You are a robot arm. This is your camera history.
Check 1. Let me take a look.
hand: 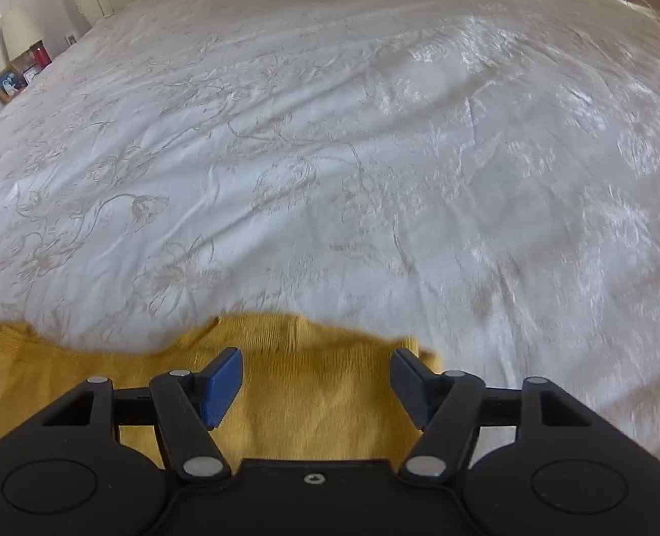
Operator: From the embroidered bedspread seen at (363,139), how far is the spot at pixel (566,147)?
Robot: It comes to 0.172 m.
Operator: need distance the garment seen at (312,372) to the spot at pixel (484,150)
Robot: The distance is about 0.209 m.
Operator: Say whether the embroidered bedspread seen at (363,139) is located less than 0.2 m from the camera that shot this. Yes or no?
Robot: No
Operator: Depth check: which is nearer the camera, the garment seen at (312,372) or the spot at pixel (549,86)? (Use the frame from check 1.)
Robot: Closer: the garment seen at (312,372)
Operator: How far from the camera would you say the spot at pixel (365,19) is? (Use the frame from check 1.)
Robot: Roughly 0.510 m.
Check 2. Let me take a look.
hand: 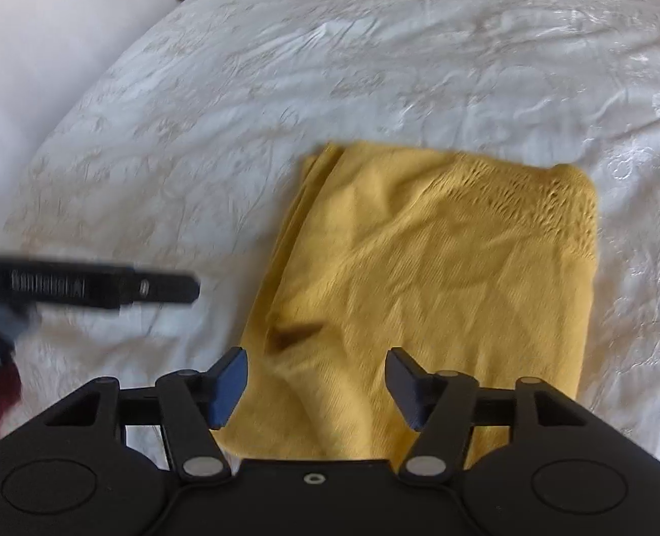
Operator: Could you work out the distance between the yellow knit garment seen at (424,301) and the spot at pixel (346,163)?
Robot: It's about 0.117 m.
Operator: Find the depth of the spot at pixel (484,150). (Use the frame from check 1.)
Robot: 0.265 m from the camera.
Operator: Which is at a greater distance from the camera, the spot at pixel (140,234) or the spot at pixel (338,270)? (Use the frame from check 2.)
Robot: The farther one is the spot at pixel (140,234).
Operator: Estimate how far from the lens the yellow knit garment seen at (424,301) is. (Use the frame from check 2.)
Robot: About 0.199 m from the camera.
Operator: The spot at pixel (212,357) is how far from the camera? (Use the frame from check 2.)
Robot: Roughly 0.246 m.
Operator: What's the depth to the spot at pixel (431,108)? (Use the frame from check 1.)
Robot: About 0.314 m from the camera.
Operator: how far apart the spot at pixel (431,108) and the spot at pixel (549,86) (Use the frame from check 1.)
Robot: About 0.148 m apart.
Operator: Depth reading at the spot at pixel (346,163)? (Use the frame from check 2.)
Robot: 0.261 m from the camera.
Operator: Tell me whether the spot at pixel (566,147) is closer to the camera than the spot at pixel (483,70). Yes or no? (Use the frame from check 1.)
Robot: Yes
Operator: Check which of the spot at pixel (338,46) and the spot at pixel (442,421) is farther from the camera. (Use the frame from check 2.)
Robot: My answer is the spot at pixel (338,46).
